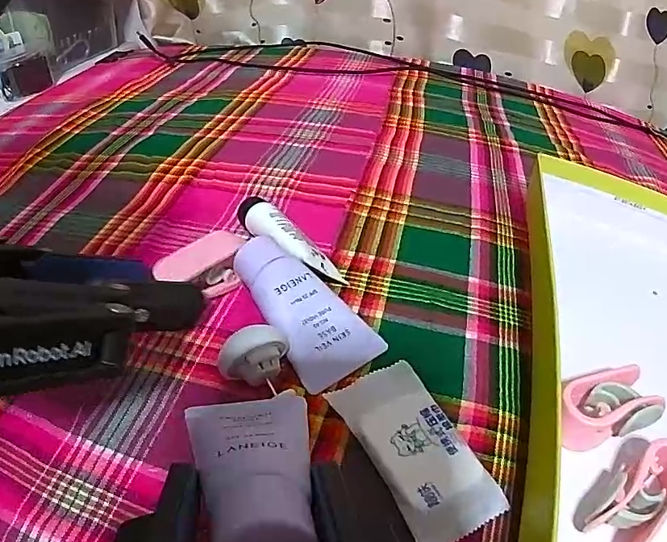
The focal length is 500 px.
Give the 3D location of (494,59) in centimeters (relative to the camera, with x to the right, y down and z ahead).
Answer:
(20.1, -25.9, 54.1)

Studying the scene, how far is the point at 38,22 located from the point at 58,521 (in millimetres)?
611

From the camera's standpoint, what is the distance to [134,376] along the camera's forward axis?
178 millimetres

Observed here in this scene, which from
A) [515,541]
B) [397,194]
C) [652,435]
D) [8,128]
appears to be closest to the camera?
[515,541]

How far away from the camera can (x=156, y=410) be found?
16.7 cm

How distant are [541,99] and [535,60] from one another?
0.085m

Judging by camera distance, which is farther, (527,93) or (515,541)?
(527,93)

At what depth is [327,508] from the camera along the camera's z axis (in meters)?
0.098

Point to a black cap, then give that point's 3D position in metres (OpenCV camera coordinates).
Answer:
(247, 206), at (-0.043, -0.033, 0.248)

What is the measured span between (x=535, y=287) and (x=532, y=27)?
439mm

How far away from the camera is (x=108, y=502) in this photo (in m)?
0.137

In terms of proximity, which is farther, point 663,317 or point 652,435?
point 663,317

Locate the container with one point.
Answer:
(538, 343)

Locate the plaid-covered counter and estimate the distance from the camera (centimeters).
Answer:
[114,166], 31.5 centimeters

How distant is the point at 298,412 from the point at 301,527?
3.8 cm

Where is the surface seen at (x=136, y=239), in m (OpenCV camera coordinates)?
(-0.103, -0.019, 0.248)

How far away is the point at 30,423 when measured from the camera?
6.14 inches

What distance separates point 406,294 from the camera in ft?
0.730

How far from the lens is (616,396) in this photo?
16.2cm

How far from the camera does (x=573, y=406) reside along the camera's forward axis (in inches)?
6.14
